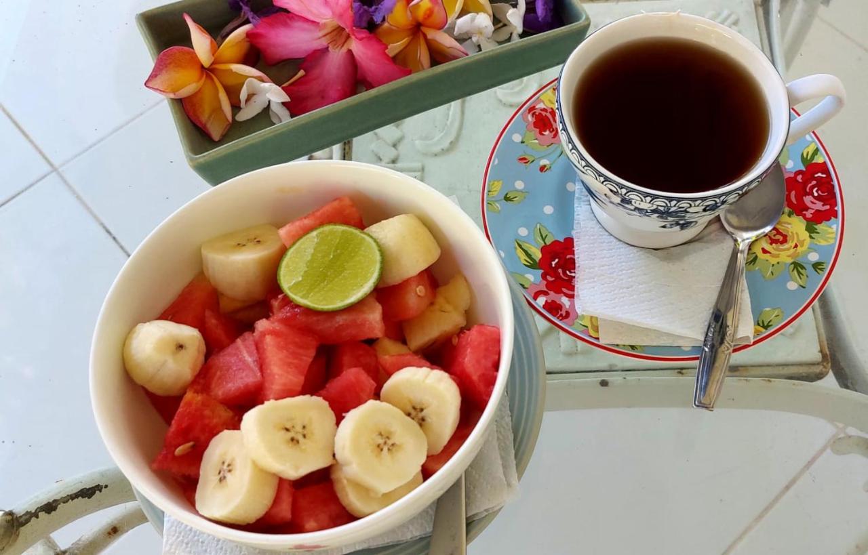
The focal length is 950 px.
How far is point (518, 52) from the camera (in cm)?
48.4
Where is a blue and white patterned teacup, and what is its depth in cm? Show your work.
Location: (693, 207)
Opposite edges: (586, 186), (836, 77)
Size in the image = √((836 − 586)² + (186 − 77)²) = 273 px
Real size ≈ 11.6 cm
Depth = focal length × real size / size in the image = 950 × 11.6 / 273 = 40.4 cm
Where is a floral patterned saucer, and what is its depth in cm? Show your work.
Location: (549, 225)
Opposite edges: (482, 207), (836, 257)
Size in the image = √((836 − 482)² + (257 − 207)²) = 358 px
Real size ≈ 16.5 cm
Depth = focal length × real size / size in the image = 950 × 16.5 / 358 = 43.8 cm
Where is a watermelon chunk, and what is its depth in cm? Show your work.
Location: (335, 321)
Opposite edges: (272, 316), (383, 323)
Size in the image = √((383 − 272)² + (323 − 316)²) = 111 px
Real size ≈ 4.3 cm
Depth = focal length × real size / size in the image = 950 × 4.3 / 111 = 36.8 cm
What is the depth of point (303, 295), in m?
0.363
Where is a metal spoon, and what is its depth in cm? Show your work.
Location: (727, 303)
Opposite edges: (699, 408), (775, 163)
Size in the image = √((775 − 699)² + (408 − 163)²) = 257 px
Real size ≈ 11.3 cm
Depth = focal length × real size / size in the image = 950 × 11.3 / 257 = 41.8 cm
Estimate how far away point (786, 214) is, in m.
0.440
